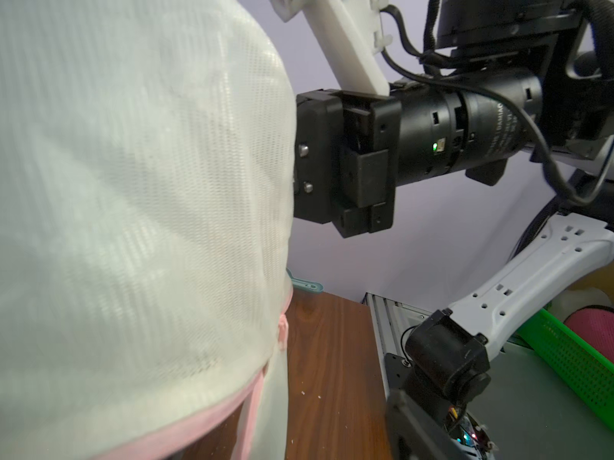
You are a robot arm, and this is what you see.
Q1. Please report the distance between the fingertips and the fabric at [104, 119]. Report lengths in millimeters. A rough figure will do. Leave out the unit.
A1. 95

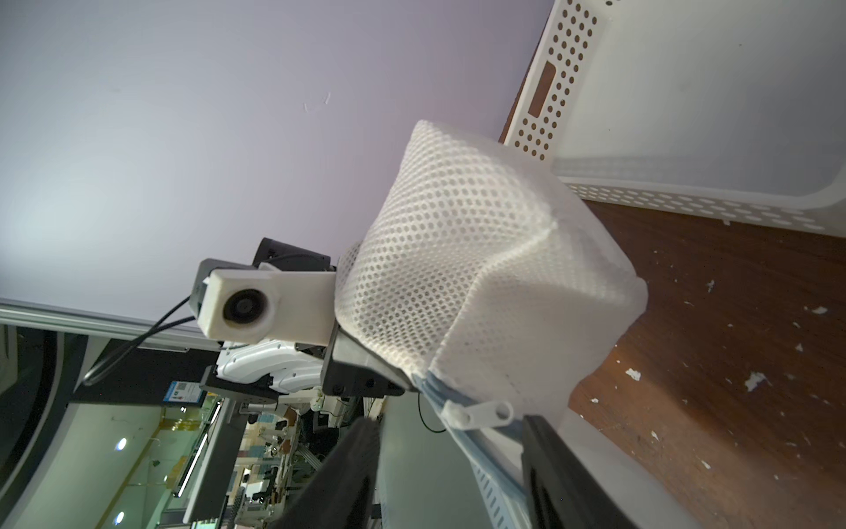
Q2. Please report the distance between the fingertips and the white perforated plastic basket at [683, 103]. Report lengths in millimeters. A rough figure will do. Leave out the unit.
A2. 368

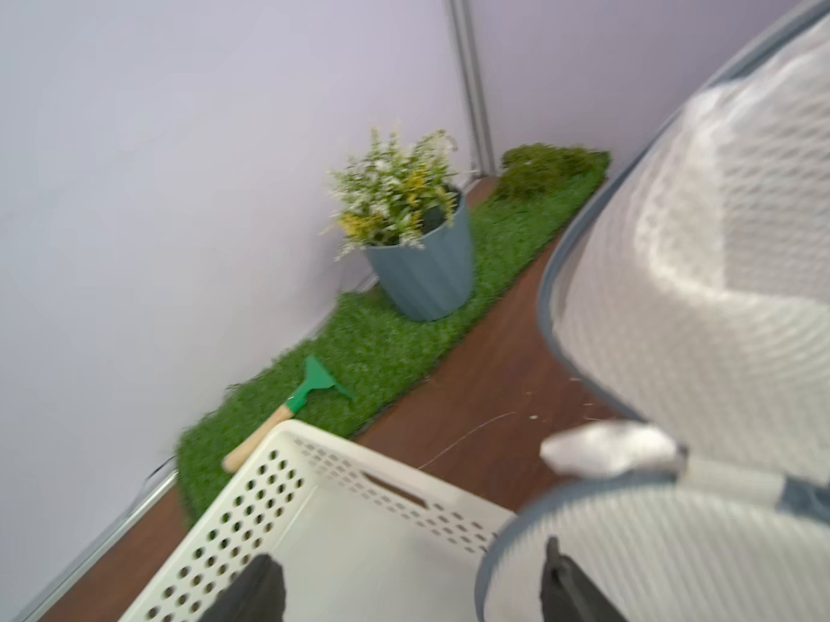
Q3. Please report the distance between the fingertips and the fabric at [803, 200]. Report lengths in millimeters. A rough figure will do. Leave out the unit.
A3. 113

